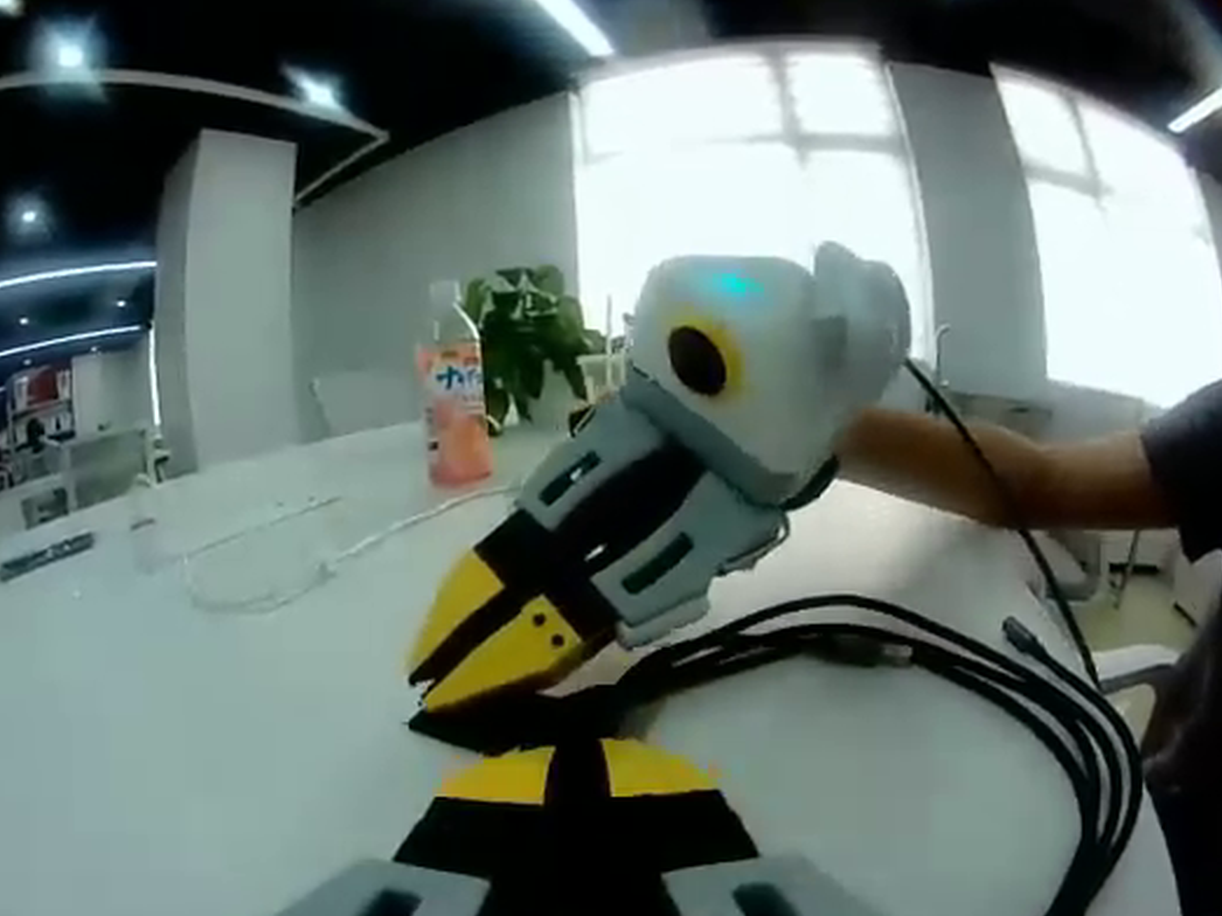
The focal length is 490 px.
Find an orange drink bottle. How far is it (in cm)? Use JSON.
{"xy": [454, 417], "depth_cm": 44.9}
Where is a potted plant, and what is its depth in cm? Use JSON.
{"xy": [536, 335], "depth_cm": 80.0}
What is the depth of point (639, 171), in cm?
211.2
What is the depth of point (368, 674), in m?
0.180
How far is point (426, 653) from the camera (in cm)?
15.3
